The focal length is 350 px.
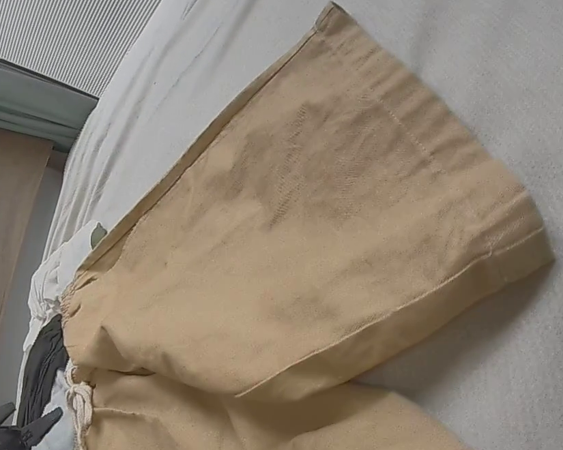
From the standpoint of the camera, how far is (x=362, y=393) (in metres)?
0.14

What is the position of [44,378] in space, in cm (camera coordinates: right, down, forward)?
(-37.5, 24.3, 44.3)

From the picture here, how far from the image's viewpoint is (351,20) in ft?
0.80

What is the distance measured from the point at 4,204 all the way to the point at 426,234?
1.35 m

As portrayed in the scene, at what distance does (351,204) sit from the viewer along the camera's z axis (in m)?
0.18

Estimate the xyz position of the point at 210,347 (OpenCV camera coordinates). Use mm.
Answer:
(-35, 62, 171)

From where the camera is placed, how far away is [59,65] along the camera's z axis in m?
1.15

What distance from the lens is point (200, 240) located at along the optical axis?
267mm

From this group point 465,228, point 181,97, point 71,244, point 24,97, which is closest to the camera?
point 465,228

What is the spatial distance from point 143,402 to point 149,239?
182 mm

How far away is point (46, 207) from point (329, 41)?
129.7cm

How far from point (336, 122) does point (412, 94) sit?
48mm

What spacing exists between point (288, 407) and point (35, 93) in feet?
4.73

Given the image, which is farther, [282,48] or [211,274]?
[282,48]

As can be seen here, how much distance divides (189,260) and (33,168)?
1.30 m

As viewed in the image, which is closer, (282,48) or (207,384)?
(207,384)

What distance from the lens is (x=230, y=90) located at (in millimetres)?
351

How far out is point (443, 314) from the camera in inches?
4.83

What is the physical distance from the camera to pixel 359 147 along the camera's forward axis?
0.19 m

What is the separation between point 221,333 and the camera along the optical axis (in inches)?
6.83

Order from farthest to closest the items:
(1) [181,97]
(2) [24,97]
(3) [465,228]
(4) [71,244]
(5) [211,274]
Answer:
(2) [24,97]
(4) [71,244]
(1) [181,97]
(5) [211,274]
(3) [465,228]

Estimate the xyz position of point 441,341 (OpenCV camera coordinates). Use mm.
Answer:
(64, 42, 134)

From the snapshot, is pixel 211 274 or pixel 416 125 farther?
pixel 211 274
